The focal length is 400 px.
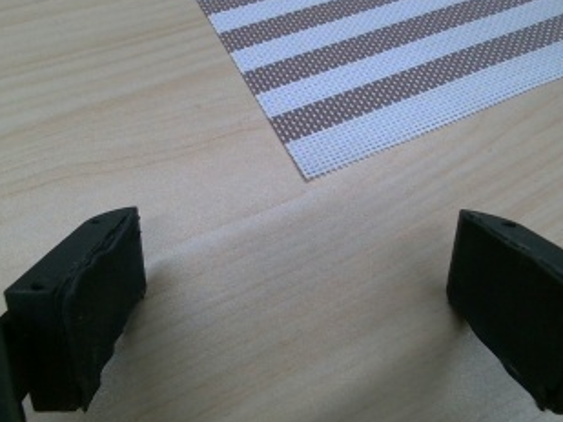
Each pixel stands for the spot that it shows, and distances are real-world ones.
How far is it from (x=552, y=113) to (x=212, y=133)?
114 millimetres

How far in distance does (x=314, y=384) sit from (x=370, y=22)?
13.2 cm

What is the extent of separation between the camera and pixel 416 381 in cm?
9.5

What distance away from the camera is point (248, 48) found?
0.475ft

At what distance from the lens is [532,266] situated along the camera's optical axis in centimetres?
7.0

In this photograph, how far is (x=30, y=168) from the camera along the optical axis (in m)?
0.12

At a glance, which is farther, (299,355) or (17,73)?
(17,73)

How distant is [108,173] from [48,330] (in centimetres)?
6.7

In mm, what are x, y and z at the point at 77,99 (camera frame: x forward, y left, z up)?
(131, 69, 38)

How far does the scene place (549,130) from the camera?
133 mm

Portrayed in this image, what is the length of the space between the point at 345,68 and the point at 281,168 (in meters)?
0.05

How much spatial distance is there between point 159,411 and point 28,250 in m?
0.06

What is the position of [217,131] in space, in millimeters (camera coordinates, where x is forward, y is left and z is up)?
(126, 21, 25)

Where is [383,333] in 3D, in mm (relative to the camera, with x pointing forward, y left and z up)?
(100, -25, -31)

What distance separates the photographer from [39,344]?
60 millimetres

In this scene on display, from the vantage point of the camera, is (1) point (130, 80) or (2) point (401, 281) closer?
(2) point (401, 281)

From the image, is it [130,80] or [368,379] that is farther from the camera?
[130,80]

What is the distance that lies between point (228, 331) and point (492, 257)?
0.202 feet

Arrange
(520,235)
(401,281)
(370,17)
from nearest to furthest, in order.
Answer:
(520,235)
(401,281)
(370,17)

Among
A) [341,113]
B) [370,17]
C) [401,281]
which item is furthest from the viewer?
[370,17]

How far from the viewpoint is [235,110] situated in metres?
0.13

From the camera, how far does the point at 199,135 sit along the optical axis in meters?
0.13

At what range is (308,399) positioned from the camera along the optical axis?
92 mm
